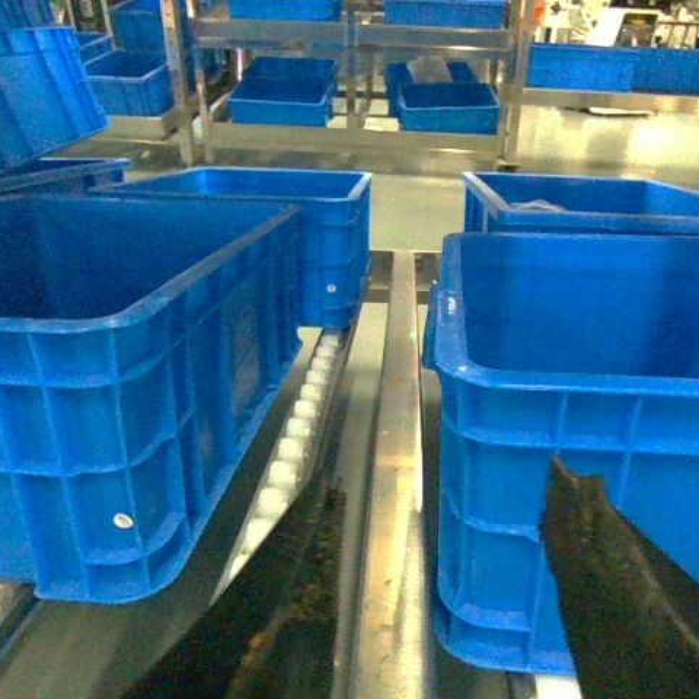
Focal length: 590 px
<question>Exercise: find the lateral displacement from the fingertips to the crate at (x=647, y=439). Measure in meters.</question>
<answer>0.094 m right</answer>
<question>In this image, is the metal rail at (x=391, y=465) less than 0.55 m from the tips of the fingers?</question>
<answer>yep</answer>
<question>In the approach direction, what's the distance between the fingertips and the crate at (x=647, y=439)? Measure in meters.</question>
<answer>about 0.113 m</answer>
